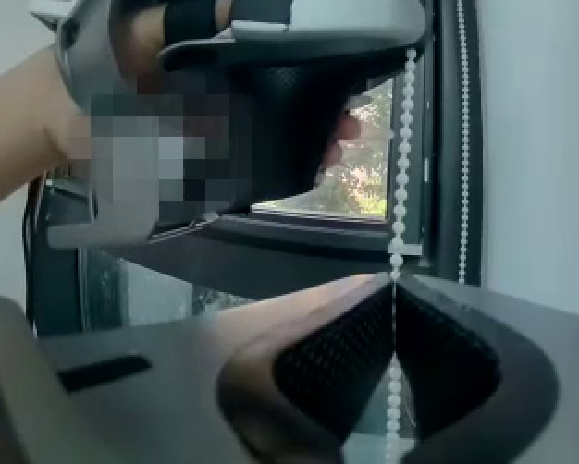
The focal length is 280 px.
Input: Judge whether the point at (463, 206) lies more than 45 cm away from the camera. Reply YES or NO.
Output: NO
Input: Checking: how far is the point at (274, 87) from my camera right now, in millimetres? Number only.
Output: 113
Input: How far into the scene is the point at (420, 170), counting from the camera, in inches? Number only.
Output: 9.3
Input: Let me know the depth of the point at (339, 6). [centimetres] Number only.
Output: 7.8
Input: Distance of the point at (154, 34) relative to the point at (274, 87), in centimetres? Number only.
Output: 5.6
